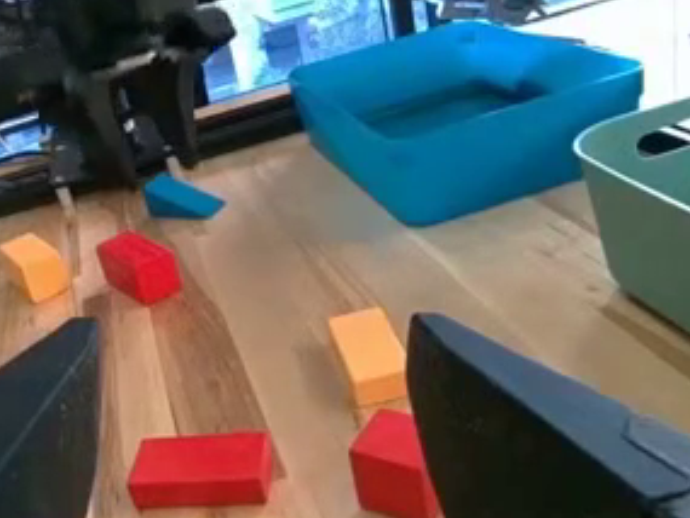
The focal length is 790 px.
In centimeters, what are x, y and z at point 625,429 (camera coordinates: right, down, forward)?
(2.5, 1.5, 7.8)

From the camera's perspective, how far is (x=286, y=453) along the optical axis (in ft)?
1.202

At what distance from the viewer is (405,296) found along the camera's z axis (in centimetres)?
47.4

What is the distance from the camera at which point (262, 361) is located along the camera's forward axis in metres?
0.433

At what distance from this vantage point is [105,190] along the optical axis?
28.24 inches

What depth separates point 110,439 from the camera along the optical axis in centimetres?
39.0

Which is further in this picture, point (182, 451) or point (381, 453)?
point (182, 451)

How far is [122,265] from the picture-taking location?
0.508 m

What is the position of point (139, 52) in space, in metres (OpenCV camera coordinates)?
(-0.131, -0.133, 0.484)

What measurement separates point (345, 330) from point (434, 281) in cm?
8.5

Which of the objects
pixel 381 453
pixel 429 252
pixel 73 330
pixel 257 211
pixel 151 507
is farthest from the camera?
pixel 257 211

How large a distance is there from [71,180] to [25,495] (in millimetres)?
674

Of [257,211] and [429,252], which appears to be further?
[257,211]

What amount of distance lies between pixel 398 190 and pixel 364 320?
5.47 inches

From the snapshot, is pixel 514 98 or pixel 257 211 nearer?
pixel 257 211

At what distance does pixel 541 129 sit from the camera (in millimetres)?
539

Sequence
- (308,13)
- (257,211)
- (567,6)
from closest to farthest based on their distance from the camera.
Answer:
(257,211) < (308,13) < (567,6)

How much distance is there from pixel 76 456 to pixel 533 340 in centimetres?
35.8

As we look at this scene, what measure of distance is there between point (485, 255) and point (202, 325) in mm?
177

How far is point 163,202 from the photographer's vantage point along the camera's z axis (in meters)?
0.628

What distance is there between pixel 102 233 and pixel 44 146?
159 mm

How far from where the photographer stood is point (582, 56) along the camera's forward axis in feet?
2.038

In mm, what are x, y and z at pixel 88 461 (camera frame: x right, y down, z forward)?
(-31, 25, 92)
